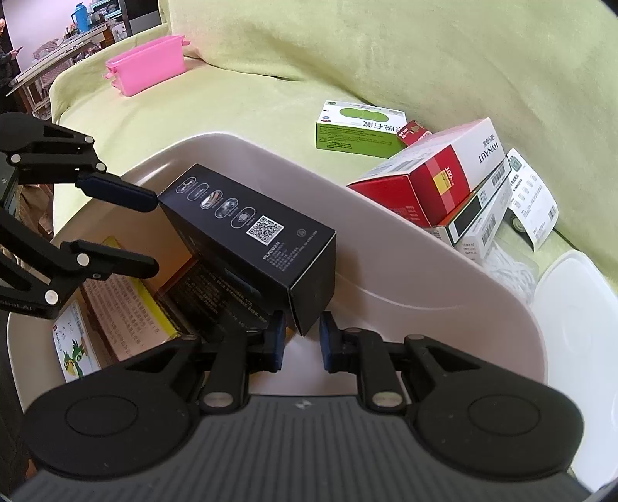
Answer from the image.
| pixel (140,27) camera depth | 1502 mm. |
| sensor-to-white bin at (425,270) distance | 141 mm. |
| range pixel (512,324) to pixel (526,299) | 149 mm. |
| the black box at (251,235) distance from viewpoint | 155 mm. |
| farther one between the green cover at (270,58) and pixel (505,75) | The green cover at (270,58). |
